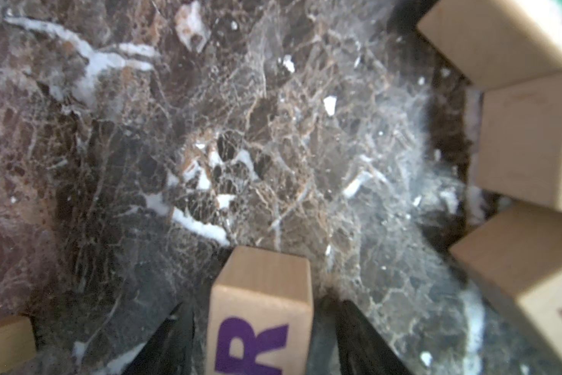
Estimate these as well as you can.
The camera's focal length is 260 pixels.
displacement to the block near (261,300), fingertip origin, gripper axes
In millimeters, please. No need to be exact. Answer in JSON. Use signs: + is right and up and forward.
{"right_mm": 0, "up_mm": 25, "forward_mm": -14}
